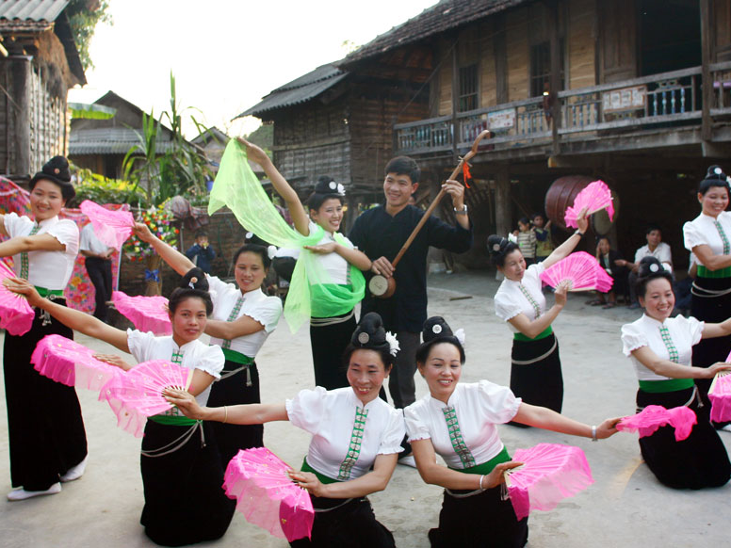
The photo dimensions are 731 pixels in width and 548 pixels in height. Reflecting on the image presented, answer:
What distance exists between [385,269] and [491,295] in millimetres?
8831

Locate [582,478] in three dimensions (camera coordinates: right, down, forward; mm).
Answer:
(776, 732, 2383)

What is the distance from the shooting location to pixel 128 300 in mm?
3571

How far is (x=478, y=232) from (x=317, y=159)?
5189 mm

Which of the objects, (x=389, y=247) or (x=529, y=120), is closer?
(x=389, y=247)

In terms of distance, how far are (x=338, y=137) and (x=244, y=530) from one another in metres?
15.9

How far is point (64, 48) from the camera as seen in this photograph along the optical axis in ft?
47.3

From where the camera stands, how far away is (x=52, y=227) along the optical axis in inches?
141

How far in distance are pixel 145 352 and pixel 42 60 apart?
1104 cm

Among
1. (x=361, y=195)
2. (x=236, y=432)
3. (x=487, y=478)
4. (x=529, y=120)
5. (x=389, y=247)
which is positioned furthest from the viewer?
(x=361, y=195)

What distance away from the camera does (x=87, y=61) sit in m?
21.0

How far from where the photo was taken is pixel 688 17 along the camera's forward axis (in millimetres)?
12558

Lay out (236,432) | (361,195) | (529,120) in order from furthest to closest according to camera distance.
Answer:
(361,195) → (529,120) → (236,432)

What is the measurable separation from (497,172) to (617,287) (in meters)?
4.16

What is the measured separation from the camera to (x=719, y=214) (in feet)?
15.0

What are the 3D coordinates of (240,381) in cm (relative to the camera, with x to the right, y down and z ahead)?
(-65, 56, 351)

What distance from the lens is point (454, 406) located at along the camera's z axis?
2756 mm

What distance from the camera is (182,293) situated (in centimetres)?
302

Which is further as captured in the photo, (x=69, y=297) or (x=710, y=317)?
(x=69, y=297)

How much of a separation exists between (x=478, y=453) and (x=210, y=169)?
1105cm

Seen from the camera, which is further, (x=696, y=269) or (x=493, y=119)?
(x=493, y=119)

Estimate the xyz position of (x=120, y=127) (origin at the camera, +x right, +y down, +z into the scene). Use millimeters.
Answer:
(-11362, -6784, 31114)

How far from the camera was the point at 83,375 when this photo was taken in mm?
2866
